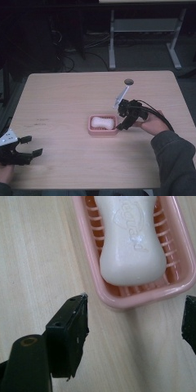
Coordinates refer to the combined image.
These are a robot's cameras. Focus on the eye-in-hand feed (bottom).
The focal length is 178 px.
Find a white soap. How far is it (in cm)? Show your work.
Location: (131, 245)
Opposite edges: (103, 242), (157, 237)
Apparent size = √((157 - 103)² + (242 - 237)²) = 54 px
Real size ≈ 4.0 cm
Depth = focal length × real size / apparent size = 178 × 4.0 / 54 = 13.2 cm
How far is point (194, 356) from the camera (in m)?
0.165
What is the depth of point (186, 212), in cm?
18.2
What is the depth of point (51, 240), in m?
0.175
